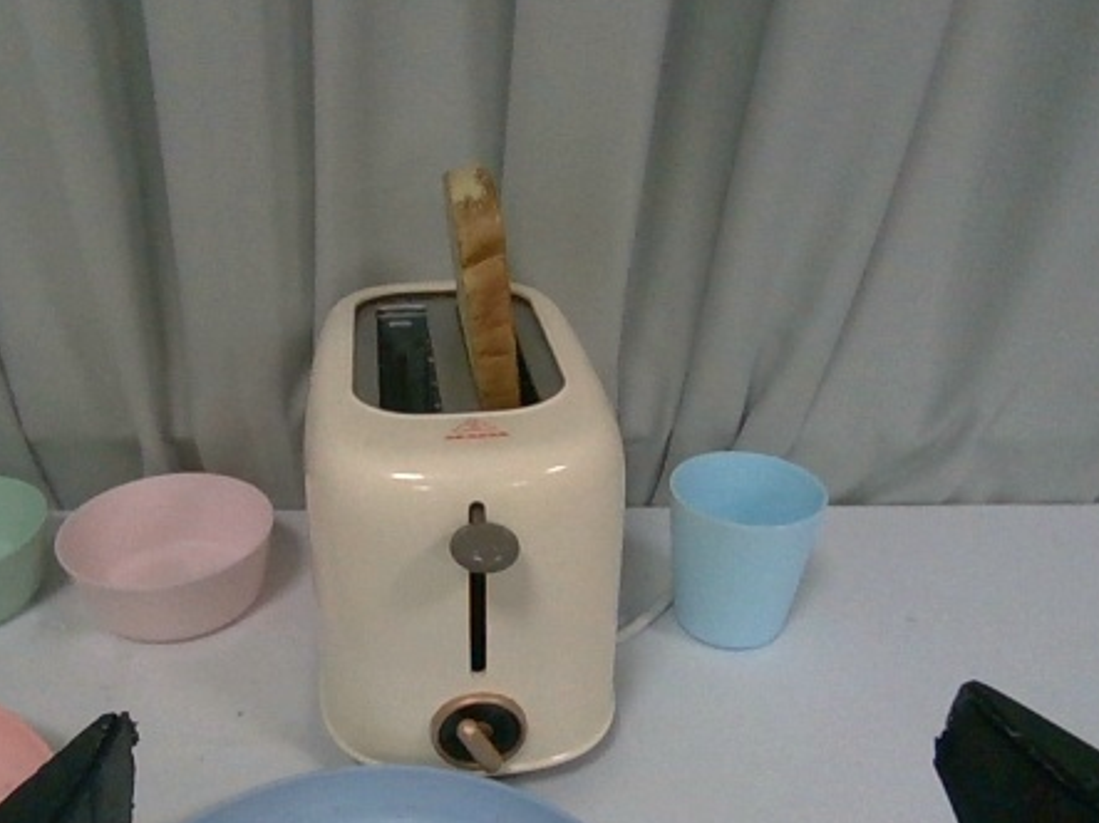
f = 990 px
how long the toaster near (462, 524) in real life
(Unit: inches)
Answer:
7.5 in
